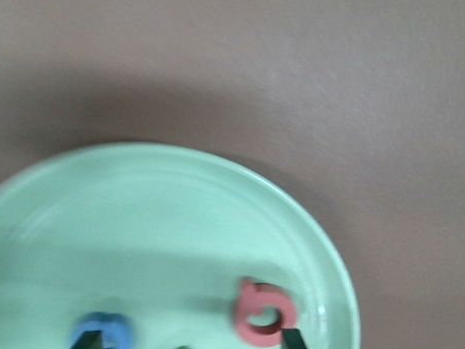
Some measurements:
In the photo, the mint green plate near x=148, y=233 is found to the left of the gripper.
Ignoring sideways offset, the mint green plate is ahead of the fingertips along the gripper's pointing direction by 3 cm.
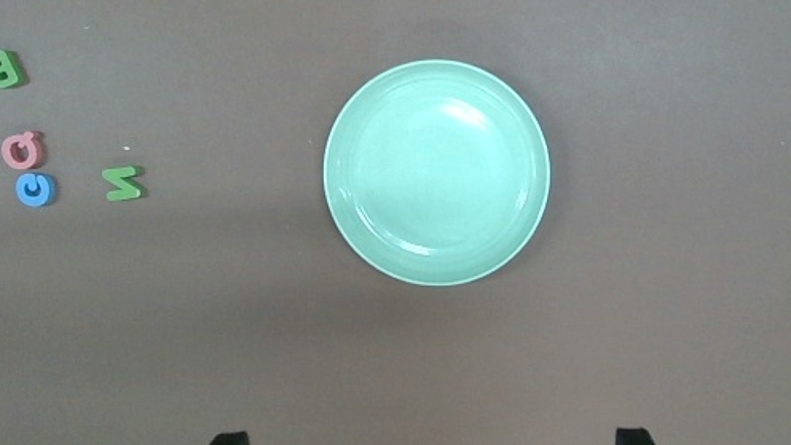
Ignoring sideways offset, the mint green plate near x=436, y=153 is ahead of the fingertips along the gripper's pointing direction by 40 cm.
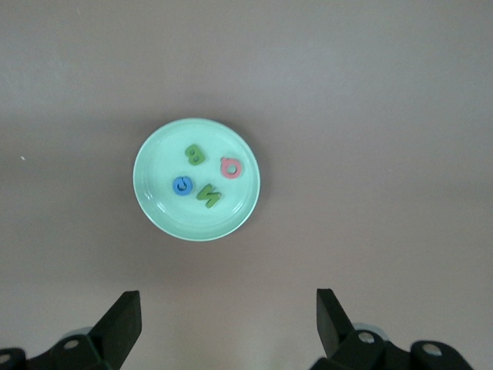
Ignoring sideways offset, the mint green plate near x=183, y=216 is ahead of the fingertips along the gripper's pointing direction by 34 cm.
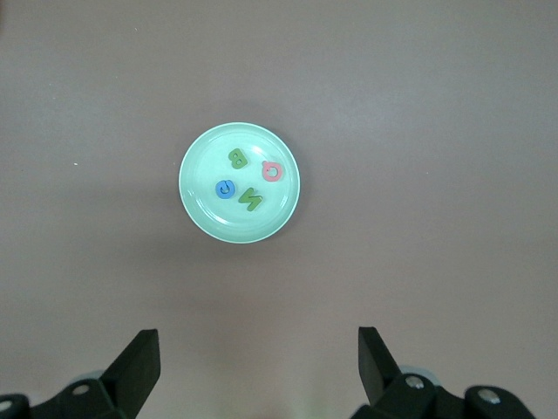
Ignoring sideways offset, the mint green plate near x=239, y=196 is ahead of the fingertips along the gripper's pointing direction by 42 cm.
